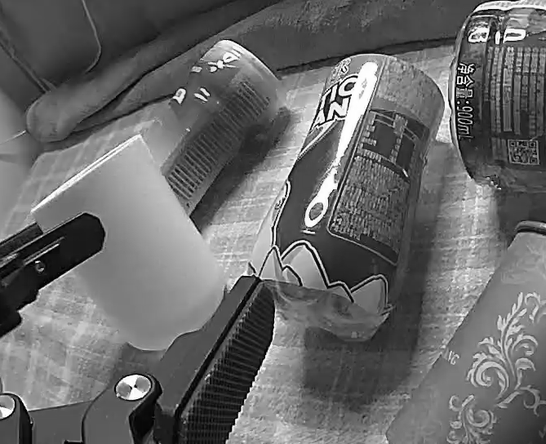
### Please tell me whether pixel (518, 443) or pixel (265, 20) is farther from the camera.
Pixel (265, 20)

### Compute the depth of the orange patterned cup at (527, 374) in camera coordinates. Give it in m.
~0.119m

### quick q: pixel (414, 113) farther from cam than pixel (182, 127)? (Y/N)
N

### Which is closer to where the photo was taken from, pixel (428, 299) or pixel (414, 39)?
Pixel (428, 299)

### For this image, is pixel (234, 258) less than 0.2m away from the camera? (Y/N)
N

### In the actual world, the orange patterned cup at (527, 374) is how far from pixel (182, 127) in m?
~0.244m

